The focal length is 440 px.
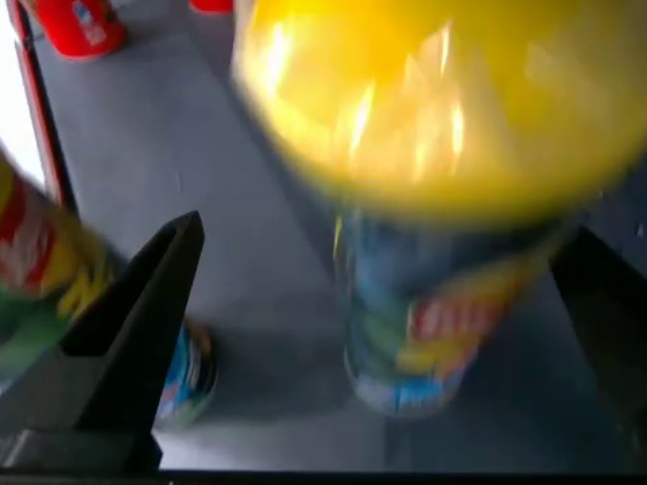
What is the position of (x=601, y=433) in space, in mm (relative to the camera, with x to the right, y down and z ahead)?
(135, 93, 209)

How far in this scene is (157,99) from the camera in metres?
0.367

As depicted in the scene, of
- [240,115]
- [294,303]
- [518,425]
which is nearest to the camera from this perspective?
[518,425]

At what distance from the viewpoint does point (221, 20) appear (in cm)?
41.5

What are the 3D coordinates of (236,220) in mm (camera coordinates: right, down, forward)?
(-58, -14, 298)

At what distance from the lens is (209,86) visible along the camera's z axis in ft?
1.210

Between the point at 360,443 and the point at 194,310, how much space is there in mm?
122

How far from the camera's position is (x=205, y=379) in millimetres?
226

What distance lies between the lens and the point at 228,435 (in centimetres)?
22.7

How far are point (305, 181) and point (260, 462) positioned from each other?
178 millimetres

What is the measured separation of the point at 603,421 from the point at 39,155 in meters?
0.415

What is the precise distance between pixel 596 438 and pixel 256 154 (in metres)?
0.268

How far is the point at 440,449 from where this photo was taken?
214 mm

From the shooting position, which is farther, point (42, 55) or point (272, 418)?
point (42, 55)

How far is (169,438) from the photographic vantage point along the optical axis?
0.230 meters

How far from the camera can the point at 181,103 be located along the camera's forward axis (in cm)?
36.1

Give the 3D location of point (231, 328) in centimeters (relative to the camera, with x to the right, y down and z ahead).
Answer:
(-5.3, 5.0, 25.9)

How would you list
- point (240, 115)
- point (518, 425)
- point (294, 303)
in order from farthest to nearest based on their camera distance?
point (240, 115)
point (294, 303)
point (518, 425)

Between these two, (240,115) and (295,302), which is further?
(240,115)

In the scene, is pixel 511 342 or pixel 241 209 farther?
pixel 241 209

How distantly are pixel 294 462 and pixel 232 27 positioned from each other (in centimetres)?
36.6

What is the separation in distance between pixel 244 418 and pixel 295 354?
0.042m

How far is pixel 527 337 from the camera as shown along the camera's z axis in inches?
9.28
